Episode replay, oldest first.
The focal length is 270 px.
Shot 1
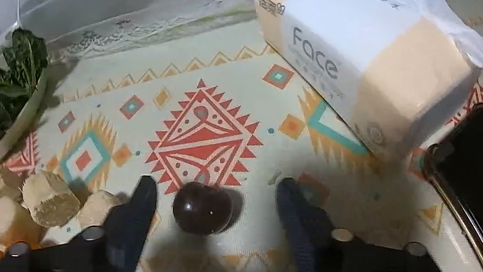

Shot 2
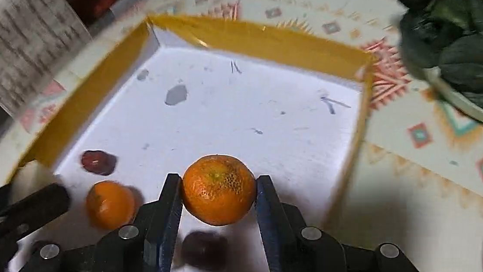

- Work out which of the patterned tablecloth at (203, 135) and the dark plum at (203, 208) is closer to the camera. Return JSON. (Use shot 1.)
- {"estimate": "dark plum"}
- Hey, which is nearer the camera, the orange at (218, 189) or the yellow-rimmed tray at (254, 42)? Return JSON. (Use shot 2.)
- {"estimate": "orange"}
